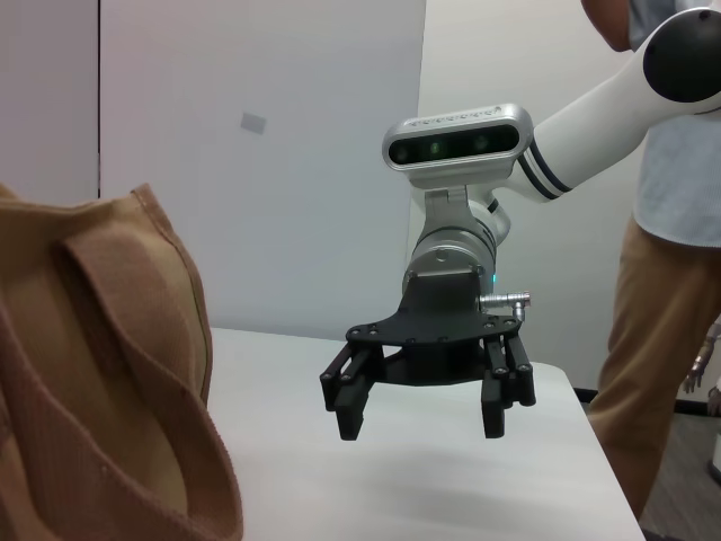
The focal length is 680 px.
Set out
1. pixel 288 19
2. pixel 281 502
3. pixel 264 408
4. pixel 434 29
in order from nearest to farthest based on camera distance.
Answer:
pixel 281 502 < pixel 264 408 < pixel 288 19 < pixel 434 29

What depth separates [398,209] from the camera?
2.856ft

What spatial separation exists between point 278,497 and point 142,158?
21.15 inches

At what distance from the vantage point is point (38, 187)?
0.802 m

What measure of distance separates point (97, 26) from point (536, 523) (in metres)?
0.731

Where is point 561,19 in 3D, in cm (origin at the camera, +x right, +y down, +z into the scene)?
(51.7, -63.0, 171.7)

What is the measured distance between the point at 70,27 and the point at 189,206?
246 millimetres

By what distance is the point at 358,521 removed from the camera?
0.475 meters

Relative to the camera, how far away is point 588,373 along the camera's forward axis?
203.4cm

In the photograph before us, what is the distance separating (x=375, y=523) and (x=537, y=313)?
5.247ft

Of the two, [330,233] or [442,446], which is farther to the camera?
[330,233]

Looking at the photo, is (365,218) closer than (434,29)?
Yes

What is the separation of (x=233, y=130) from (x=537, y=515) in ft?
1.916

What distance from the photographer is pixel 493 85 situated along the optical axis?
1762 millimetres

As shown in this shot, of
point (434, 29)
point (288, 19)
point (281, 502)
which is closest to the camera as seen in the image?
point (281, 502)

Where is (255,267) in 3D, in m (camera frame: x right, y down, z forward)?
(-0.130, -0.008, 0.908)

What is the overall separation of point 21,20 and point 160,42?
161 mm

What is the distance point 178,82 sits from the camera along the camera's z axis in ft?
2.809

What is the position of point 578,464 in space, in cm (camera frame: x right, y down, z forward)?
(18.9, 16.1, 58.1)

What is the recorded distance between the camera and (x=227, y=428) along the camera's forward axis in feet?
1.993

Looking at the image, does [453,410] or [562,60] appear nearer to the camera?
[453,410]

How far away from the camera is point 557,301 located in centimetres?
197.6

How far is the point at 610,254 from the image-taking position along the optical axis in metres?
1.938
